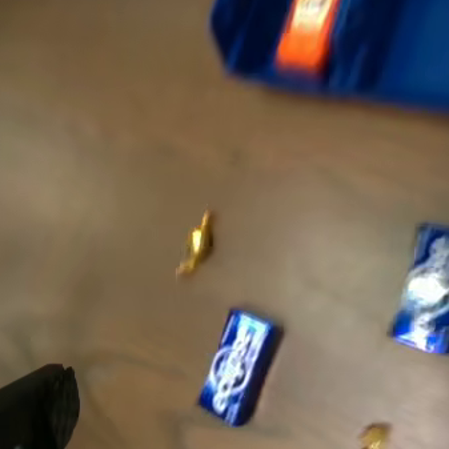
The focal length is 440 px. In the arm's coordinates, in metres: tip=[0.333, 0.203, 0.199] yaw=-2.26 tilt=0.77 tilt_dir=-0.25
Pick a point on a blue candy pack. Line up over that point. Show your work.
Blue candy pack: pixel (444, 255)
Spot straight below the gripper: (404, 339)
Gap right in the image ~ 0.026 m
Gap up in the image ~ 0.050 m
Image right, in the arm's axes = (cos(yaw), sin(yaw)) = (cos(-2.26), sin(-2.26)) = (-0.636, -0.772)
Image up, in the arm's axes = (-sin(yaw), cos(yaw)) = (0.772, -0.636)
Move = gap right * image right + gap up * image up = 0.026 * (-0.636, -0.772) + 0.050 * (0.772, -0.636) = (0.022, -0.052) m
Target = tip + move = (0.333, 0.203) + (0.022, -0.052) = (0.355, 0.151) m
Length of the move = sqrt(0.022**2 + (-0.052)**2) = 0.056 m
Already lined up (within 0.02 m)? 0.056 >= 0.02, so no
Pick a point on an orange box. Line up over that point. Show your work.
Orange box: pixel (305, 39)
Spot straight below the gripper: (404, 339)
Gap right in the image ~ -0.056 m
Gap up in the image ~ 0.201 m
Image right, in the arm's axes = (cos(yaw), sin(yaw)) = (cos(-2.26), sin(-2.26)) = (-0.636, -0.772)
Image up, in the arm's axes = (-sin(yaw), cos(yaw)) = (0.772, -0.636)
Move = gap right * image right + gap up * image up = -0.056 * (-0.636, -0.772) + 0.201 * (0.772, -0.636) = (0.191, -0.085) m
Target = tip + move = (0.333, 0.203) + (0.191, -0.085) = (0.524, 0.118) m
Length of the move = sqrt(0.191**2 + (-0.085)**2) = 0.209 m
Already lined up (within 0.02 m)? 0.209 >= 0.02, so no
